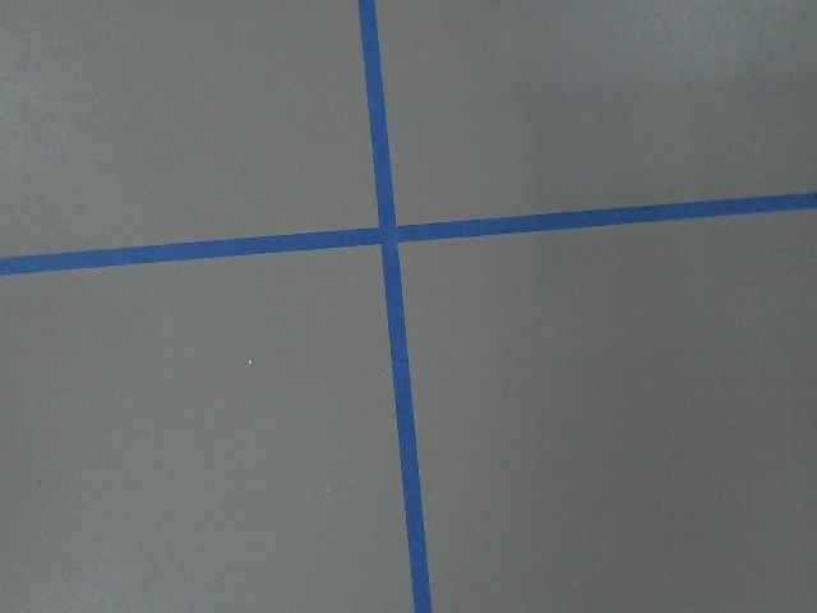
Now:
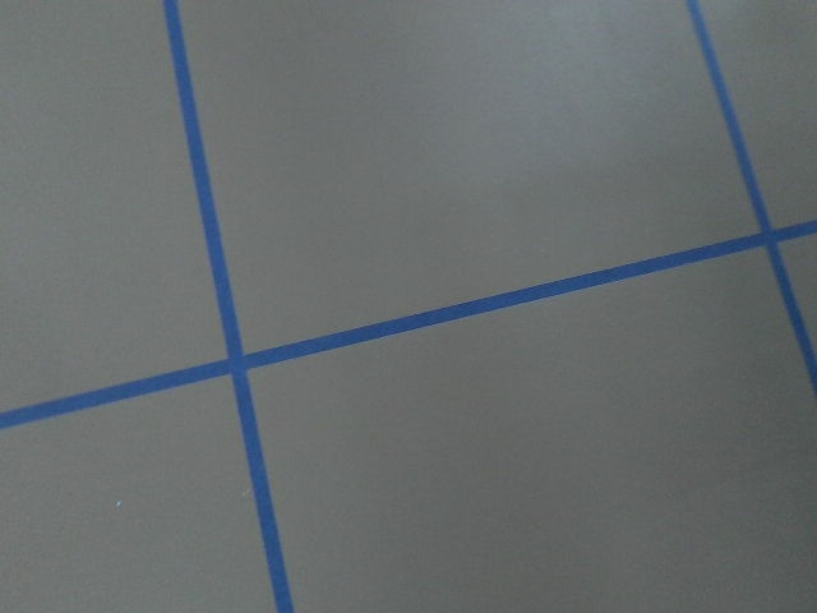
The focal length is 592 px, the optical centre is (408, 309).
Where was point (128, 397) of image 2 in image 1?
[270, 252]
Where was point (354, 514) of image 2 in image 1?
[495, 413]
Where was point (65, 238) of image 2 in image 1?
[217, 65]
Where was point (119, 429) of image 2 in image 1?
[257, 285]
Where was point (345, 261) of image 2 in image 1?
[521, 135]
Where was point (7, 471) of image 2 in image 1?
[137, 311]
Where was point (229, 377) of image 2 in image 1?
[379, 247]
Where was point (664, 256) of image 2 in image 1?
out of view
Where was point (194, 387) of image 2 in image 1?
[341, 252]
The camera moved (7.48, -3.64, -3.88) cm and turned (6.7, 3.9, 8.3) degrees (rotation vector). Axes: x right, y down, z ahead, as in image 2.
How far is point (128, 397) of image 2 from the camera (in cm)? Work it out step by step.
Same point in image 1: (270, 252)
Lens distortion: small
With the camera's turn undone = (270, 252) rotated by (-6.7, -3.9, -8.3) degrees = (225, 345)
Parallax in x = 225 - 128 = 97 px
Pixels from centre = 225 - 408 = -183 px
Depth = (focal length * move right - pixels from centre * move ahead) / parallax = (592 * 7.48 - (-183) * (-3.88)) / 97 = (4428.16 - 710.04) / 97 = 3718.12 / 97 = 38.3 cm
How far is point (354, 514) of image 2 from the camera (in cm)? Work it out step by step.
Same point in image 1: (495, 413)
Lens distortion: small
With the camera's turn undone = (495, 413) rotated by (-6.7, -3.9, -8.3) degrees = (475, 474)
Parallax in x = 475 - 354 = 121 px
Pixels from centre = 475 - 408 = 67 px
Depth = (focal length * move right - pixels from centre * move ahead) / parallax = (592 * 7.48 - 67 * (-3.88)) / 121 = (4428.16 - (-259.96)) / 121 = 4688.12 / 121 = 38.7 cm
